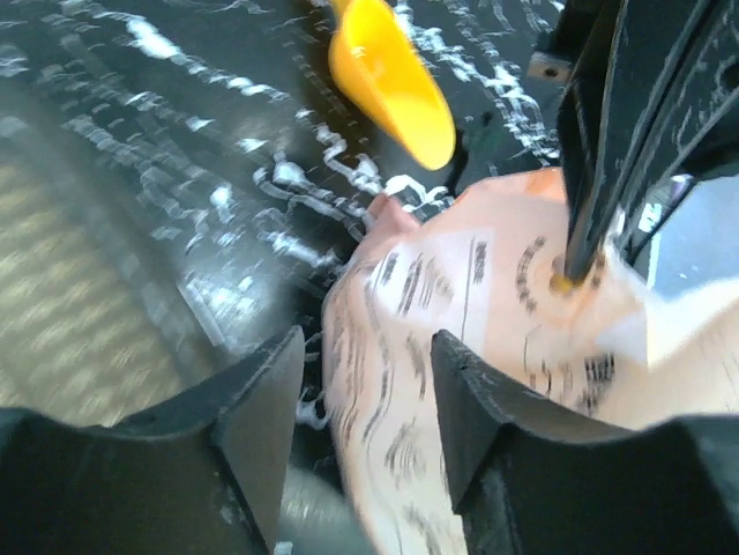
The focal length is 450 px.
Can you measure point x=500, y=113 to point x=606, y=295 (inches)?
11.8

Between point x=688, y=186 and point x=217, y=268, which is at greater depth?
point x=688, y=186

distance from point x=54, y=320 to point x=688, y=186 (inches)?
26.2

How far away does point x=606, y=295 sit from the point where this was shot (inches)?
6.2

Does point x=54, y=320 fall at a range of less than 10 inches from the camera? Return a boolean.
True

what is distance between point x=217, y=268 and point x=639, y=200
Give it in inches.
8.8

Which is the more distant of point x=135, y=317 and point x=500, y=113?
point x=500, y=113

